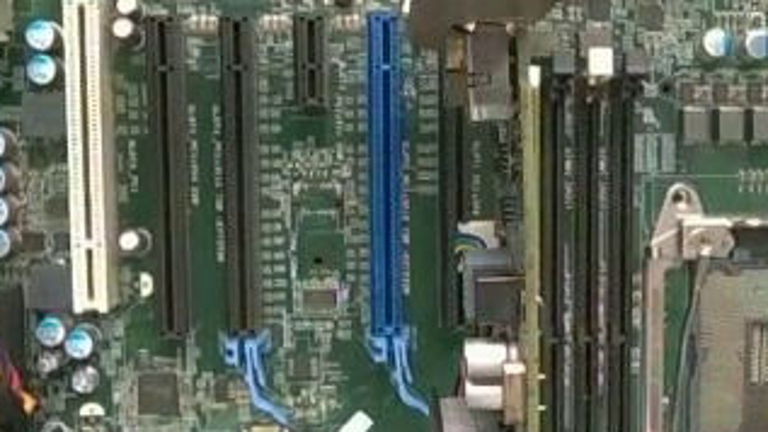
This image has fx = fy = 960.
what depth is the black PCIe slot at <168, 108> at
The depth is 265 mm.
